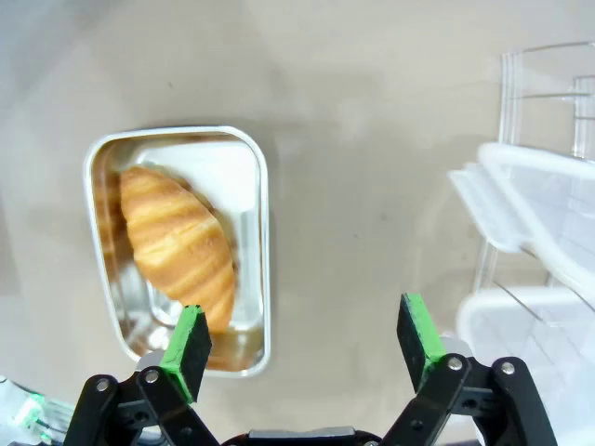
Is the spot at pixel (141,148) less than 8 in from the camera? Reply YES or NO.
NO

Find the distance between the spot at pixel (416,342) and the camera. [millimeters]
roughly 107 mm

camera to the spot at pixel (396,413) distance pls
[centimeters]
roughly 33.0 cm

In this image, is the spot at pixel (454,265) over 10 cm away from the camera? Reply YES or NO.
YES

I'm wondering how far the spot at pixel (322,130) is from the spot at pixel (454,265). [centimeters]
roughly 16.0 cm

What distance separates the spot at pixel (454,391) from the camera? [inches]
roughly 3.1 in

